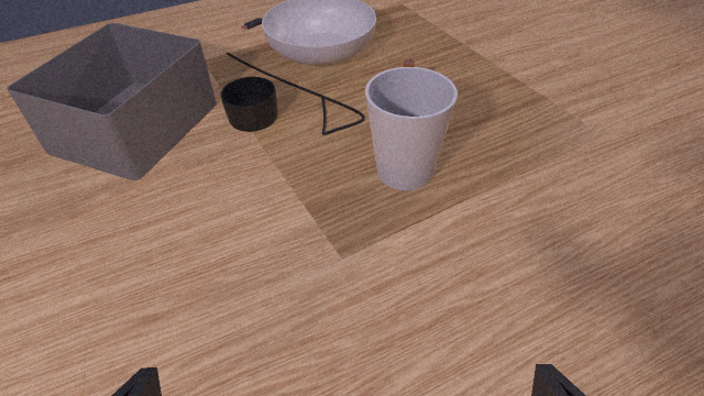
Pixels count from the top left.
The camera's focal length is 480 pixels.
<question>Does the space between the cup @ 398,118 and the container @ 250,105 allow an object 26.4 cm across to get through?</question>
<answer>no</answer>
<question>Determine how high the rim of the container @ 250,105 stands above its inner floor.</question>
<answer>2.9 cm</answer>
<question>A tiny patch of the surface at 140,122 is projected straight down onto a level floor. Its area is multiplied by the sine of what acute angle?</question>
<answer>0 deg</answer>
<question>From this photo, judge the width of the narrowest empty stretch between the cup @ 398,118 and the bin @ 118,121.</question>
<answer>21.7 cm</answer>
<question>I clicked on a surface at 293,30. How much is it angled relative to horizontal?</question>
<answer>35 deg</answer>
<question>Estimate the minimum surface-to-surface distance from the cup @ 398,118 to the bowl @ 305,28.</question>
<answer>16.2 cm</answer>
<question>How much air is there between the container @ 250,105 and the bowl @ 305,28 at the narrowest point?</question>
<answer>6.4 cm</answer>
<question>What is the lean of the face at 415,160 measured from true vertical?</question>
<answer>7 deg</answer>
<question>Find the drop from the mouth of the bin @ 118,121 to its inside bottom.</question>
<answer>8.3 cm</answer>
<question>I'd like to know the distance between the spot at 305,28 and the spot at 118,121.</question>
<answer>35.0 cm</answer>
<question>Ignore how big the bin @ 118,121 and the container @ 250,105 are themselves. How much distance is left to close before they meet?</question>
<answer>2.5 cm</answer>
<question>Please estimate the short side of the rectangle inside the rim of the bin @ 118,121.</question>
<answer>13.2 cm</answer>
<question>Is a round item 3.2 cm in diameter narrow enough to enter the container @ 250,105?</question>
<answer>yes</answer>
